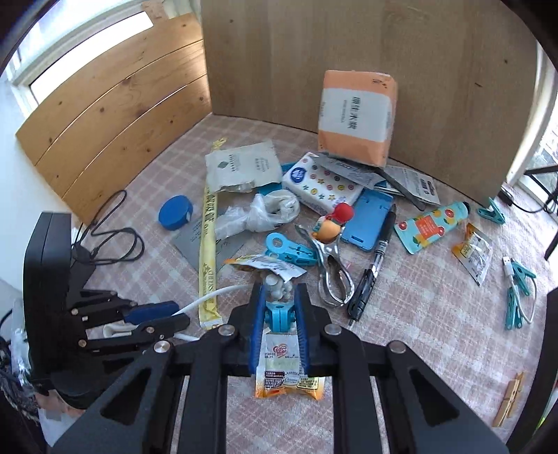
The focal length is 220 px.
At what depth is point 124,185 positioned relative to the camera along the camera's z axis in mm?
325

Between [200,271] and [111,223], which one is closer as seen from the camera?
[200,271]

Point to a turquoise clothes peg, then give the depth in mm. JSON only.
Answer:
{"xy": [280, 314], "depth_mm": 118}

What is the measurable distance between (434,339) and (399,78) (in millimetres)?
290

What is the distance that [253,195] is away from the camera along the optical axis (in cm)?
25.7

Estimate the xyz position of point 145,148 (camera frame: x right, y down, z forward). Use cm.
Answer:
(-25.9, -16.3, 33.5)

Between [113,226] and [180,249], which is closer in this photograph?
[180,249]

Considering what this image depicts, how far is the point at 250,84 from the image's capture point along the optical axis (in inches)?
12.23

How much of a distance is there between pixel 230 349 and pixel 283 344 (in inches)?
4.42

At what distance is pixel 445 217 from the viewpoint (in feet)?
0.618

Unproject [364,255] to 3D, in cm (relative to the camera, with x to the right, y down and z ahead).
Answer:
(8.4, 2.2, 20.0)

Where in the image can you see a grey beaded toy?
(277, 287)

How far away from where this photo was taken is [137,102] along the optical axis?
0.279 meters

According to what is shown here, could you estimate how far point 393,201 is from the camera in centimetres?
22.7

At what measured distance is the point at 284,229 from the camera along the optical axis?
22.9cm

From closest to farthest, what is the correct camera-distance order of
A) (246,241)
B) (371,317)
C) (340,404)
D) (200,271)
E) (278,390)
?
(340,404) → (278,390) → (371,317) → (200,271) → (246,241)

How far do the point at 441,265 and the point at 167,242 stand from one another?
319 mm

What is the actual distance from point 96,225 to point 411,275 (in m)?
0.483

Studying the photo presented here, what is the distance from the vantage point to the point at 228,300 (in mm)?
197

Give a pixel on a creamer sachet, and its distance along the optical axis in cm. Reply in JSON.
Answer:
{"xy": [284, 363], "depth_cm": 15.9}
